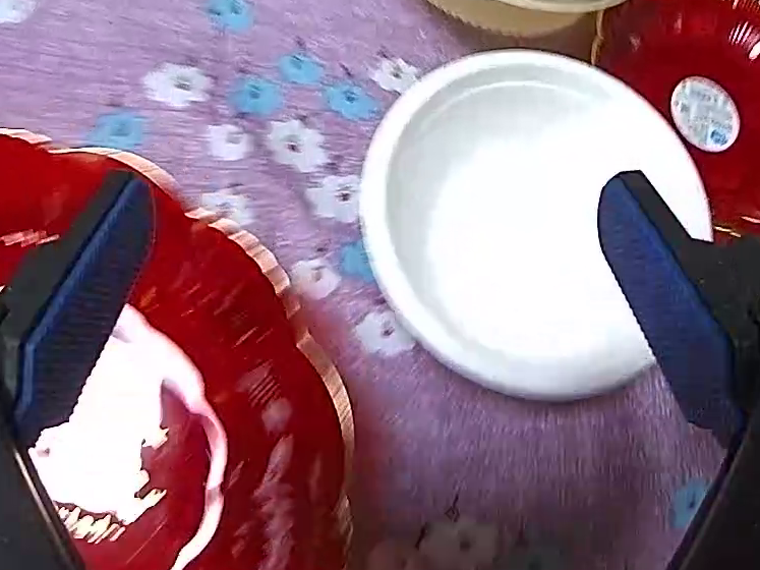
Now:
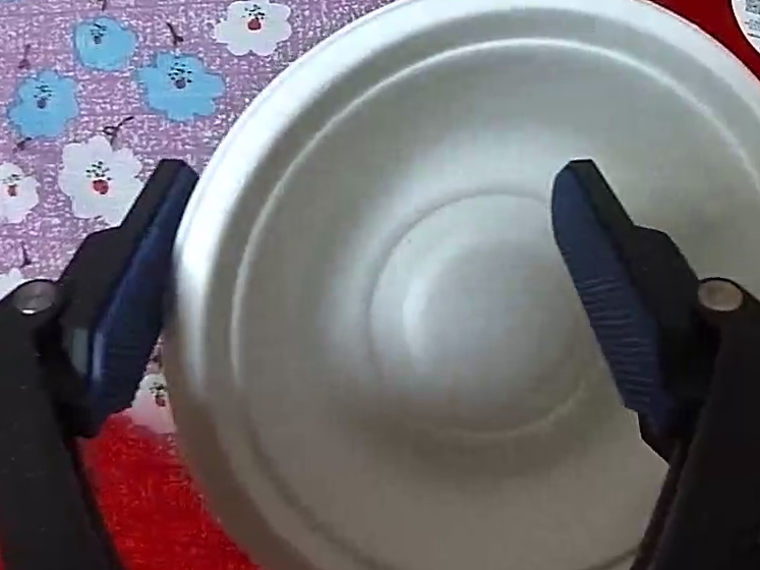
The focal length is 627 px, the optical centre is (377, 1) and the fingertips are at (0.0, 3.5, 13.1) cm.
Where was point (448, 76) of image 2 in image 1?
[508, 97]
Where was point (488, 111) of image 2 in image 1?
[526, 122]
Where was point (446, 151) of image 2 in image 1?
[509, 141]
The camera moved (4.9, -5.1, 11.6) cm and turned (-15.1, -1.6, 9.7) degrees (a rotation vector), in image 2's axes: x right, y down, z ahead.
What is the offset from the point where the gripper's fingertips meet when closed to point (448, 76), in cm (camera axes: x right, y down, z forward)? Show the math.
In image 1: (508, 97)
Lens distortion: small
Without the rotation = (508, 97) rotated by (15.1, 1.6, -9.7) degrees = (527, -94)
Parallax in y = -94 - 76 = -170 px
Pixels from centre = -94 - 1 = -95 px
Depth = (focal length · move down - pixels from centre · move ahead) / parallax = (627 · (-5.1) - (-95) · 11.6) / (-170) = (-3197.7 - (-1102)) / (-170) = -2095.7 / (-170) = 12.3 cm
Right of the camera = (x - centre x) · depth / focal length = (448 - 377) · 12.3 / 627 = 1.4 cm
Down from the camera = (y - centre y) · depth / focal length = (76 - 1) · 12.3 / 627 = 1.5 cm
Offset = (right, down, depth) - fingertips = (1.4, 1.5, 12.3) - (0.0, 3.5, 13.1) = (1.4, -2.0, -0.8) cm
Would the fingertips close on that exact spot? no
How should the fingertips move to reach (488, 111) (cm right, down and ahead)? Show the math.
In image 1: (526, 122)
Lens distortion: small
Without the rotation = (526, 122) rotated by (15.1, 1.6, -9.7) degrees = (547, -72)
Parallax in y = -72 - 111 = -183 px
Pixels from centre = -72 - 1 = -73 px
Depth = (focal length · move down - pixels from centre · move ahead) / parallax = (627 · (-5.1) - (-73) · 11.6) / (-183) = (-3197.7 - (-846.8)) / (-183) = -2350.9 / (-183) = 12.8 cm
Right of the camera = (x - centre x) · depth / focal length = (488 - 377) · 12.8 / 627 = 2.3 cm
Down from the camera = (y - centre y) · depth / focal length = (111 - 1) · 12.8 / 627 = 2.2 cm
Offset = (right, down, depth) - fingertips = (2.3, 2.2, 12.8) - (0.0, 3.5, 13.1) = (2.3, -1.3, -0.3) cm
Would the fingertips close on that exact spot? maybe
